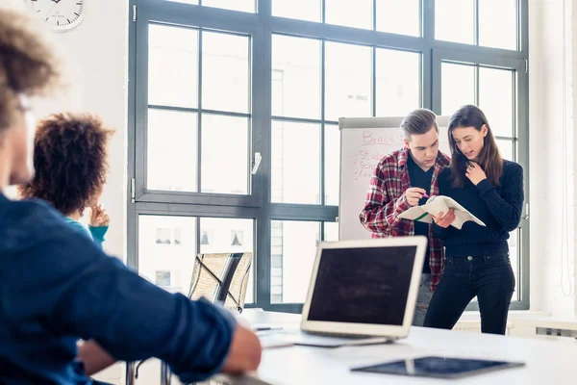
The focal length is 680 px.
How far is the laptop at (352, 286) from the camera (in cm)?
152.1
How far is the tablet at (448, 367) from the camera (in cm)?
104.7
